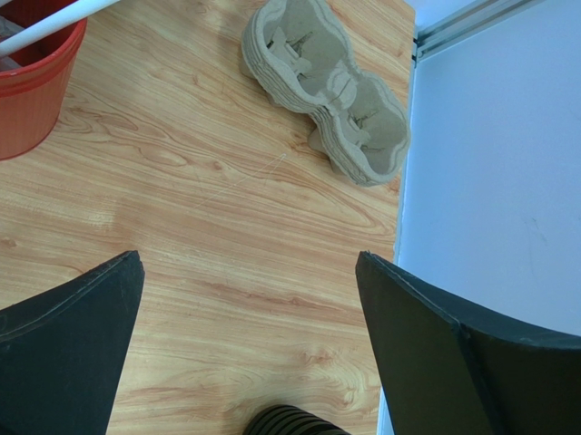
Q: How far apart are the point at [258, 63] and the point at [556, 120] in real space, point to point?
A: Approx. 353 millimetres.
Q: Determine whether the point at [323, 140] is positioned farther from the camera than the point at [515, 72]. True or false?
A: False.
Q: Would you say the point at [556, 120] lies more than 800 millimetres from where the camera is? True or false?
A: False.
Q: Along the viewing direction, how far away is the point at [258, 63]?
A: Approx. 341 millimetres.
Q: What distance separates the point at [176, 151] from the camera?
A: Approx. 345 millimetres.
